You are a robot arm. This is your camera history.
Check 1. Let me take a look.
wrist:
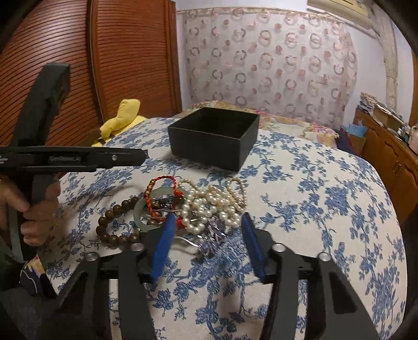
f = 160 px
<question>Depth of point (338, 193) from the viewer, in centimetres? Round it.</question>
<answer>19</answer>
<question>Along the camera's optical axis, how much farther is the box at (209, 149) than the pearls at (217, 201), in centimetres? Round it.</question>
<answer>7</answer>
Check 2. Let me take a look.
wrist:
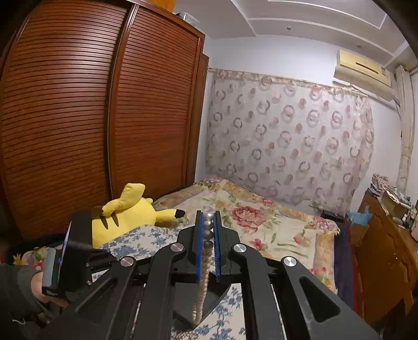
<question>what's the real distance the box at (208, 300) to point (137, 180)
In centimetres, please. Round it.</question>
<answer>91</answer>
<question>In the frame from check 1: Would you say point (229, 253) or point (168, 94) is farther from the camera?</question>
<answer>point (168, 94)</answer>
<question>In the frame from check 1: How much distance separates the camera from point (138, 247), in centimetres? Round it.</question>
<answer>7</answer>
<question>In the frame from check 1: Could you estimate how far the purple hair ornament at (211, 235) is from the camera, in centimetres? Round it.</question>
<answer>15</answer>
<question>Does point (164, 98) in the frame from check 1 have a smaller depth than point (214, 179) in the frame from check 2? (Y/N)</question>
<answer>Y</answer>
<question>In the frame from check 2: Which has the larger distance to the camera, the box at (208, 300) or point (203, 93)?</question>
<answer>point (203, 93)</answer>
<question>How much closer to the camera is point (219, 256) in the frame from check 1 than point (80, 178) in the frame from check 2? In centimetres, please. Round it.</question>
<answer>54</answer>
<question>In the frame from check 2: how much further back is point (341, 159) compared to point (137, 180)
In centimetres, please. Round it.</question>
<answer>40</answer>
